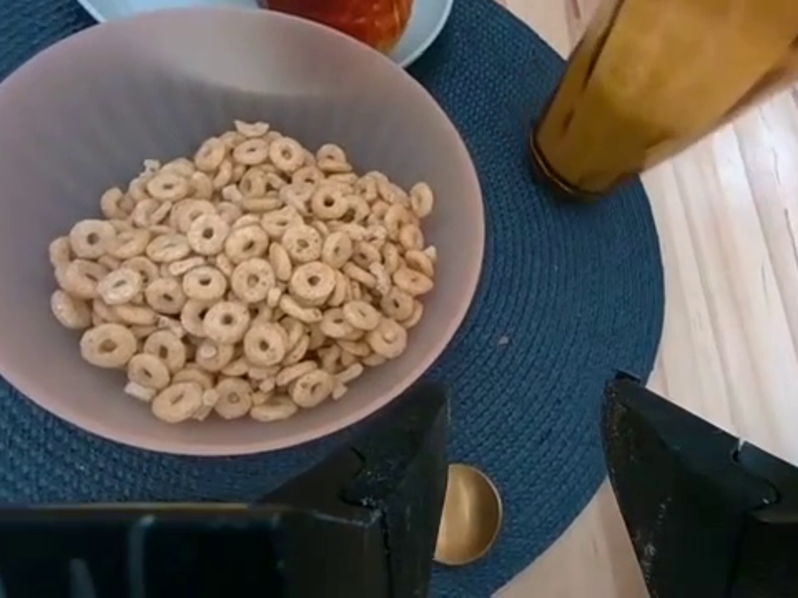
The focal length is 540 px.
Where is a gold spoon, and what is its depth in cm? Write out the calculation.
Location: (472, 509)
Edge pixels: (463, 563), (478, 470)
Apparent span = sqrt((478 - 463)^2 + (563 - 470)^2) = 94 px
Physical span: about 3.9 cm
Depth = focal length * physical span / apparent span = 540 * 3.9 / 94 = 22.4 cm
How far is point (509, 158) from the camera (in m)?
0.305
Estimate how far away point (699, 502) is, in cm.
7.0
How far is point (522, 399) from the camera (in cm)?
26.2
